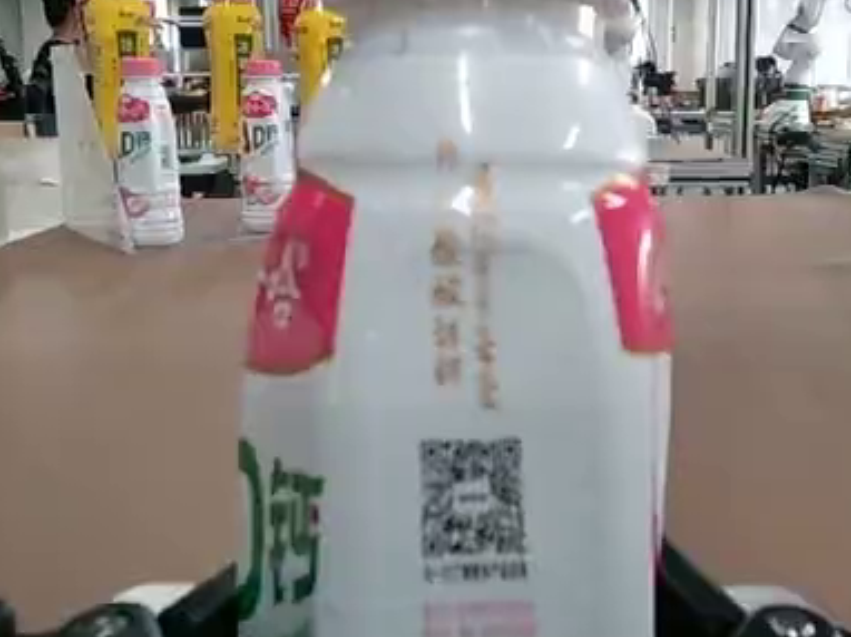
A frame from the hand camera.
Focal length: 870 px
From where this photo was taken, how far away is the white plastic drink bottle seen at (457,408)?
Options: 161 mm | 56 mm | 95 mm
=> 95 mm
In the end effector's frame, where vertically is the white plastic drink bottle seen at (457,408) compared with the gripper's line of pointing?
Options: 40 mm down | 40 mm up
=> 40 mm up
